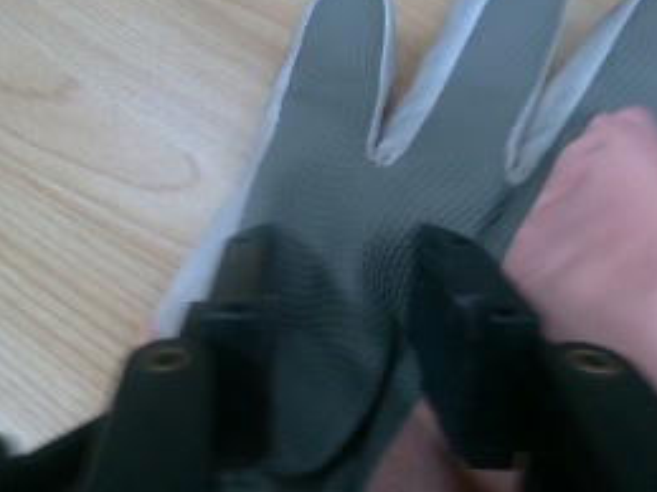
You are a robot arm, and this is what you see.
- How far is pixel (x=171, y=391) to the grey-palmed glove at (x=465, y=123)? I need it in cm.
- 8.1 cm
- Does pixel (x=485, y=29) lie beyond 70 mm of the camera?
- Yes
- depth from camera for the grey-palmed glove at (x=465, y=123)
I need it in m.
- 0.114 m
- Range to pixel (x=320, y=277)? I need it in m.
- 0.102 m
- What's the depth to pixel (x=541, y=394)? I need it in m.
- 0.069 m
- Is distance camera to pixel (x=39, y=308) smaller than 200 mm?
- Yes
